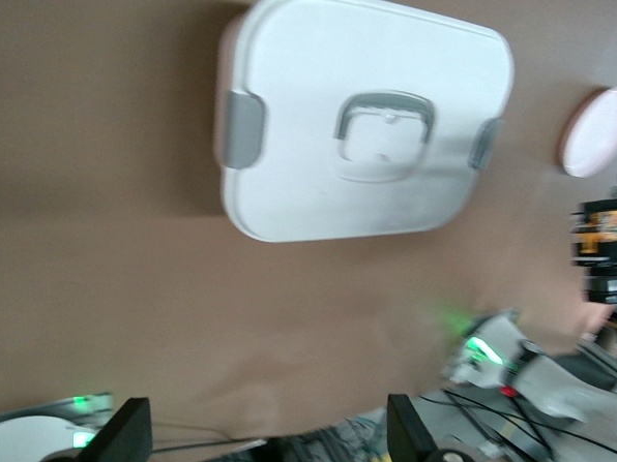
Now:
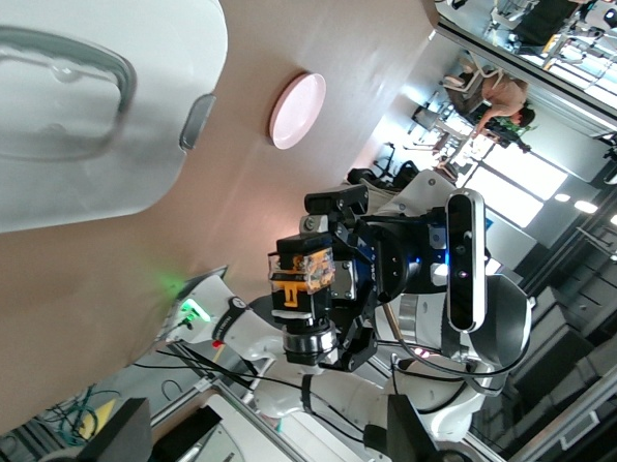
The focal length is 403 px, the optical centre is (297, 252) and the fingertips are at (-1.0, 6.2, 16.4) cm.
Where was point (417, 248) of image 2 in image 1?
out of view
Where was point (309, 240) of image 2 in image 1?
[612, 202]
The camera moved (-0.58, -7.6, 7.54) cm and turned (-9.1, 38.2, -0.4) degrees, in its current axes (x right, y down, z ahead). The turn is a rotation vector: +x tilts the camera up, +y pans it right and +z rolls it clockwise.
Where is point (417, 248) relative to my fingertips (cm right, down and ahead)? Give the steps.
In image 1: out of view, so can't triangulate
Estimated depth ~ 34.6 cm
Right of the camera = (x - centre x) * depth / focal length = (417 - 297) * 34.6 / 403 = 10.3 cm
Down from the camera = (y - centre y) * depth / focal length = (248 - 252) * 34.6 / 403 = -0.3 cm
Offset = (right, down, depth) - fingertips = (10.3, -0.3, 34.6) - (-1.0, 6.2, 16.4) = (11.3, -6.5, 18.2) cm
Would closing now pinch that exact spot? no
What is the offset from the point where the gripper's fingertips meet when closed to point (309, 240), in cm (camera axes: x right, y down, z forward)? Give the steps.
In image 1: (612, 202)
Lens distortion: small
Corrected for the turn = (612, 202) rotated by (9.1, -38.2, 0.4) degrees = (299, 152)
Disparity in y = 152 - 240 = -88 px
Pixels from centre = 152 - 252 = -100 px
Depth = (focal length * move down - pixels from centre * move ahead) / disparity = (403 * (-7.6) - (-100) * 7.54) / (-88) = (-3062.8 - (-754)) / (-88) = -2308.8 / (-88) = 26.2 cm
Right of the camera = (x - centre x) * depth / focal length = (309 - 297) * 26.2 / 403 = 0.8 cm
Down from the camera = (y - centre y) * depth / focal length = (240 - 252) * 26.2 / 403 = -0.8 cm
Offset = (right, down, depth) - fingertips = (0.8, -0.8, 26.2) - (-1.0, 6.2, 16.4) = (1.8, -7.0, 9.8) cm
Would closing now pinch that exact spot? no
